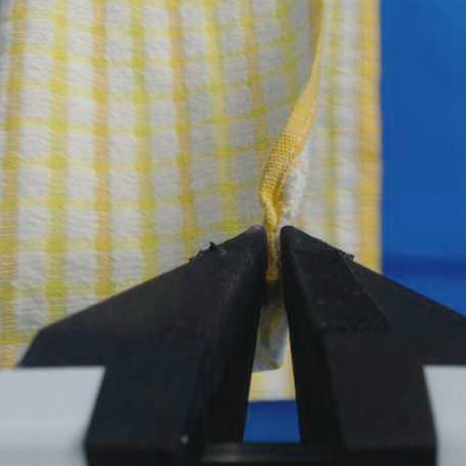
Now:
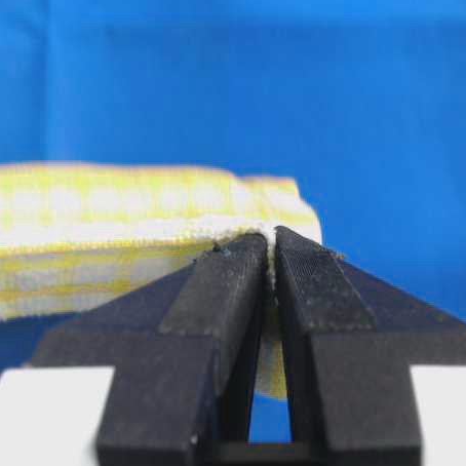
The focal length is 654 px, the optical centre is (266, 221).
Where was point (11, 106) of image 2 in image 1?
out of view
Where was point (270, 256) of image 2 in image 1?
moved
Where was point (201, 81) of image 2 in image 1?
out of view
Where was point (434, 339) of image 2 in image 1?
on the gripper
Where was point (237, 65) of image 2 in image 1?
out of view
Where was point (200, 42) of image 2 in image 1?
out of view
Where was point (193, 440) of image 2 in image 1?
on the gripper
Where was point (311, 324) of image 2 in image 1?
on the gripper
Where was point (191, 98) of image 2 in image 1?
out of view
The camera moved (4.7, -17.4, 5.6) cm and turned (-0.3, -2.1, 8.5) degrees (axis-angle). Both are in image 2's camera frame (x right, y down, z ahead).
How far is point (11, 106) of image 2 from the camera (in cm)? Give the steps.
In image 1: out of view, so can't triangulate
Depth ≈ 25.7 cm
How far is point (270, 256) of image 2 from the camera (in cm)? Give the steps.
In image 1: it moved, so can't triangulate
Depth ≈ 15.0 cm
